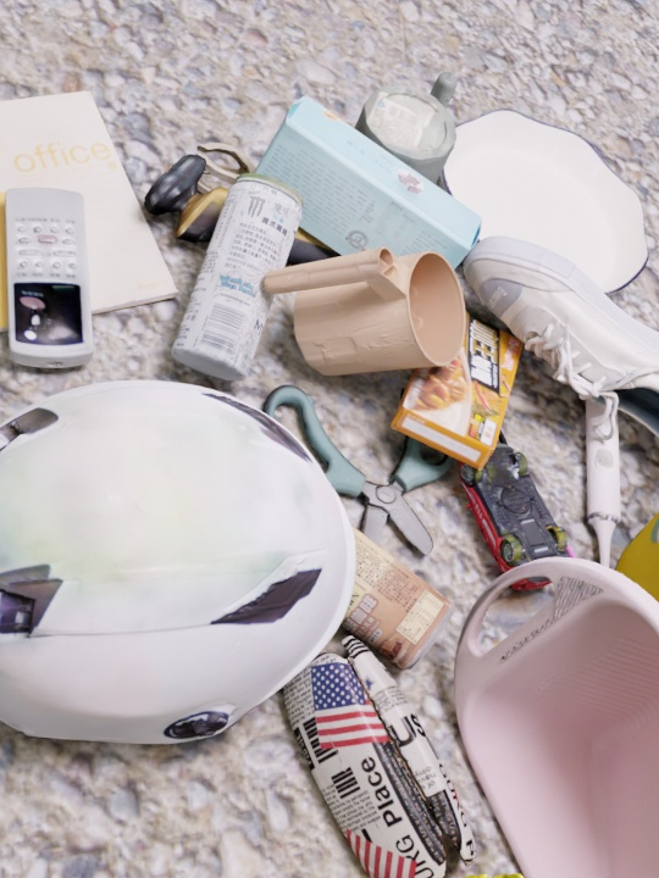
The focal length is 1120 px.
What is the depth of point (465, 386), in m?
0.857
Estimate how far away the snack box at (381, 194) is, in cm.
87.7
